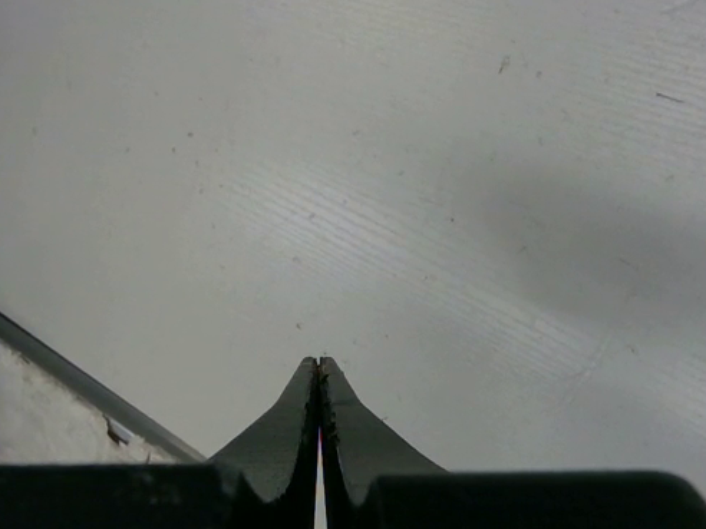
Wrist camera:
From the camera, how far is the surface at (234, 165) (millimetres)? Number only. 304
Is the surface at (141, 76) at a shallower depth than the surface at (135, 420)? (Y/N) Y
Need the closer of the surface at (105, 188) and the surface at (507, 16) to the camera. surface at (507, 16)
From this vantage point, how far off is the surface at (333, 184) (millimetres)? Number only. 281
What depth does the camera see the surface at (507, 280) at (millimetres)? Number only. 252
